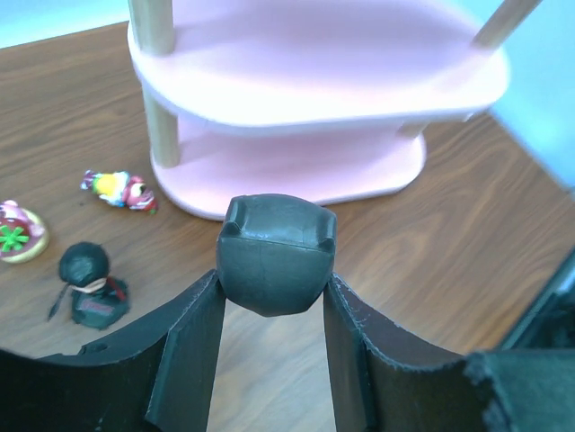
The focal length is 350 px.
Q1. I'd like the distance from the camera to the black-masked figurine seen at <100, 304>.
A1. approx. 0.359 metres

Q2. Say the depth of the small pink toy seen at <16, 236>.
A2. approx. 0.324 metres

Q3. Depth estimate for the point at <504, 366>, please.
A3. approx. 0.032 metres

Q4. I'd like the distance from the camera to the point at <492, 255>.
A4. approx. 0.522 metres

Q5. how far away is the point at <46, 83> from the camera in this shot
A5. approx. 0.456 metres

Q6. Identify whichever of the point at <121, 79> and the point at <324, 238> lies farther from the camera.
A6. the point at <121, 79>

